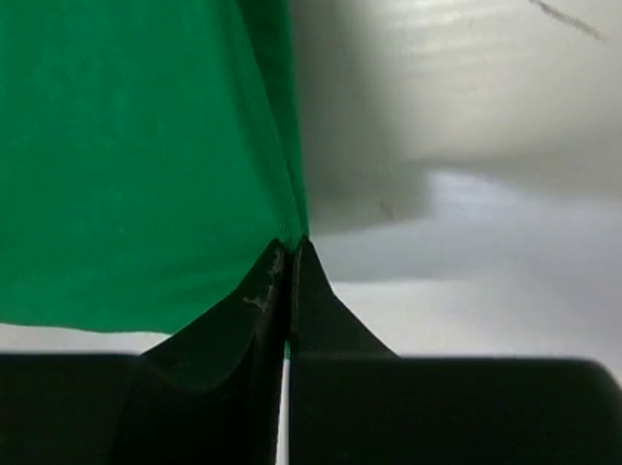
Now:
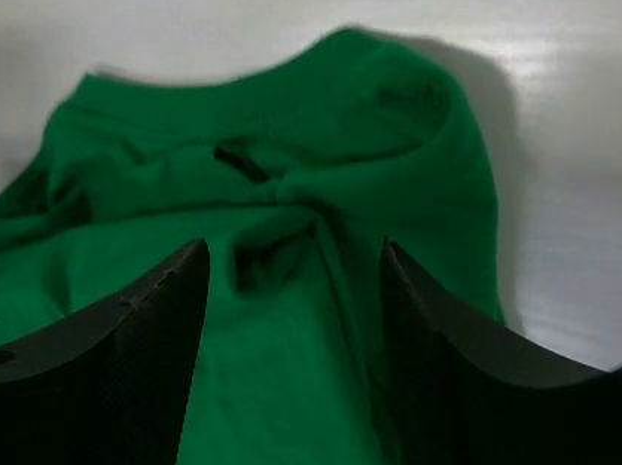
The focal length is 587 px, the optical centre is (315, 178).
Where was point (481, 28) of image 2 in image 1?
out of view
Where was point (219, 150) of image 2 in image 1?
out of view
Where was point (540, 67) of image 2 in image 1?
out of view
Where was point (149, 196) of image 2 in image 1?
out of view
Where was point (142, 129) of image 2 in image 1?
out of view
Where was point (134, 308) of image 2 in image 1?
on the gripper
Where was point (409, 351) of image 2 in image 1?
on the gripper
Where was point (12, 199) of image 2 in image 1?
out of view
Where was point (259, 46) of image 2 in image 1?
out of view
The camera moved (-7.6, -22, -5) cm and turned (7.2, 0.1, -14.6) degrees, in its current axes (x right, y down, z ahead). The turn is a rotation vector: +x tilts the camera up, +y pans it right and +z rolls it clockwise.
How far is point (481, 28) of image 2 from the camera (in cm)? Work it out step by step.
Match in image 1: out of view, so can't triangulate
Depth by eye ≈ 16.9 cm
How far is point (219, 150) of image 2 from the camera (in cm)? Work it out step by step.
Match in image 1: out of view, so can't triangulate
Depth by eye ≈ 21.7 cm
